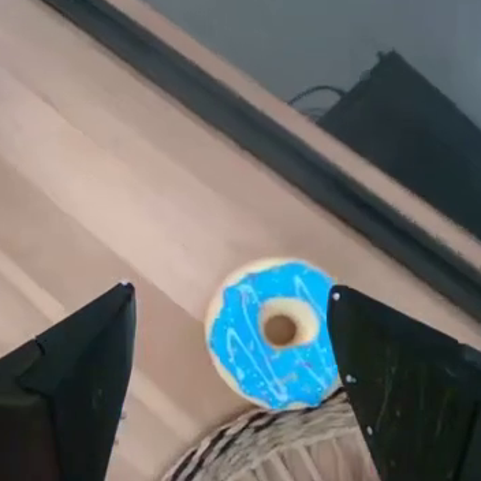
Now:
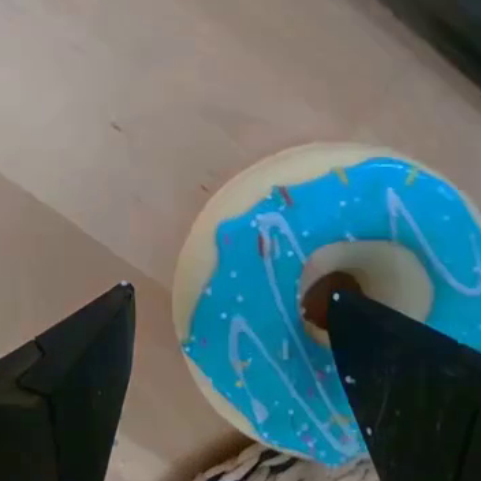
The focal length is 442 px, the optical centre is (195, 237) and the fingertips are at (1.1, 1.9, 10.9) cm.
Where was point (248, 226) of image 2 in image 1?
[235, 289]
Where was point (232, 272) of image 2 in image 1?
[228, 308]
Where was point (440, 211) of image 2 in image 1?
[323, 287]
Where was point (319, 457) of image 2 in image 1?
[268, 401]
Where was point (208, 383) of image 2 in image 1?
[217, 359]
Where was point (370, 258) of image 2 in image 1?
[290, 306]
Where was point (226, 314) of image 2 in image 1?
[225, 327]
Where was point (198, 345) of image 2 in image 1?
[214, 342]
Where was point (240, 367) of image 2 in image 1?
[231, 352]
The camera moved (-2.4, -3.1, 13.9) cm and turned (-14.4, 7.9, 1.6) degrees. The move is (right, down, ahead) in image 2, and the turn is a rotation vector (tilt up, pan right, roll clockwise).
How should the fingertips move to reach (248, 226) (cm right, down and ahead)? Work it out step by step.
Match in image 1: (235, 289)
Lens distortion: small
With the camera's turn undone = (235, 289) rotated by (14.4, -7.9, -1.6) degrees = (174, 177)
Parallax in x = 174 - 248 = -74 px
Pixels from centre = 174 - 195 = -21 px
Depth = (focal length * move right - pixels from centre * move ahead) / parallax = (442 * (-2.4) - (-21) * 13.9) / (-74) = (-1060.8 - (-291.9)) / (-74) = -768.9 / (-74) = 10.4 cm
Right of the camera = (x - centre x) * depth / focal length = (248 - 195) * 10.4 / 442 = 1.2 cm
Down from the camera = (y - centre y) * depth / focal length = (226 - 237) * 10.4 / 442 = -0.3 cm
From the fingertips = (right, down, depth) - fingertips = (1.2, -0.3, 10.4) - (1.1, 1.9, 10.9) = (0.1, -2.2, -0.5) cm
Would closing now pinch that exact spot? no
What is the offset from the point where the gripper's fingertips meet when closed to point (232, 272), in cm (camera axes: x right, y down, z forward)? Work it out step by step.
Match in image 1: (228, 308)
Lens distortion: small
With the camera's turn undone = (228, 308) rotated by (14.4, -7.9, -1.6) degrees = (167, 196)
Parallax in y = 196 - 272 = -76 px
Pixels from centre = 196 - 237 = -41 px
Depth = (focal length * move down - pixels from centre * move ahead) / parallax = (442 * (-3.1) - (-41) * 13.9) / (-76) = (-1370.2 - (-569.9)) / (-76) = -800.3 / (-76) = 10.5 cm
Right of the camera = (x - centre x) * depth / focal length = (232 - 195) * 10.5 / 442 = 0.9 cm
Down from the camera = (y - centre y) * depth / focal length = (272 - 237) * 10.5 / 442 = 0.8 cm
From the fingertips = (right, down, depth) - fingertips = (0.9, 0.8, 10.5) - (1.1, 1.9, 10.9) = (-0.2, -1.1, -0.4) cm
Would closing now pinch that exact spot? maybe
